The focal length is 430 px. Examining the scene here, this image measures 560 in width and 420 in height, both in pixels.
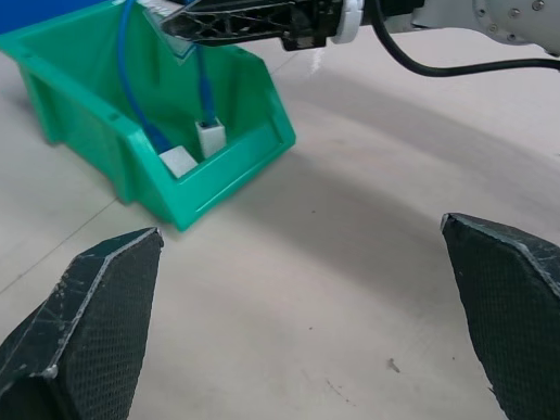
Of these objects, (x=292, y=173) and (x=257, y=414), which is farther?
(x=292, y=173)

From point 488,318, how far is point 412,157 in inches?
11.15

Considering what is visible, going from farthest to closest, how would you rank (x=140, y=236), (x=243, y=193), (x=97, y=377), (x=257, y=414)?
(x=243, y=193) → (x=257, y=414) → (x=140, y=236) → (x=97, y=377)

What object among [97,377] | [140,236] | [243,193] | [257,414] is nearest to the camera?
[97,377]

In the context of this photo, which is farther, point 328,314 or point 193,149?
point 193,149

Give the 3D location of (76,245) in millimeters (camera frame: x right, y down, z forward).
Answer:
(-128, 23, 264)

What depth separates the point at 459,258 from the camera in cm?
9.4

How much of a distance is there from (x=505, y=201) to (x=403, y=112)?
4.74 inches

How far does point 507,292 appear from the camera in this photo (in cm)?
7.7

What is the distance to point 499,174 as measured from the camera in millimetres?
348

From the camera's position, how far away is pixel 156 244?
0.316ft

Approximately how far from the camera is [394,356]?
234 mm

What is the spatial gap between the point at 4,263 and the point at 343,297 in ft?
0.670

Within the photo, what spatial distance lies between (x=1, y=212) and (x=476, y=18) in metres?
0.318

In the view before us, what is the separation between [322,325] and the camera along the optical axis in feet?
0.798

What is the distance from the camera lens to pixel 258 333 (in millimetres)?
235

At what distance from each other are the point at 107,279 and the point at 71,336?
13 millimetres

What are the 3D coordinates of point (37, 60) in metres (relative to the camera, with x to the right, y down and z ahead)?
(-0.163, -0.101, 0.280)

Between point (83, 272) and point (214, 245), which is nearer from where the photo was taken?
point (83, 272)

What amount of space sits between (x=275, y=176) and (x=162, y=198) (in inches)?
3.60

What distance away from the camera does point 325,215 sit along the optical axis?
0.300 metres

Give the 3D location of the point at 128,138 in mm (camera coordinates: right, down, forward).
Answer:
(-87, -41, 242)

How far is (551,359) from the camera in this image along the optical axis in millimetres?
66
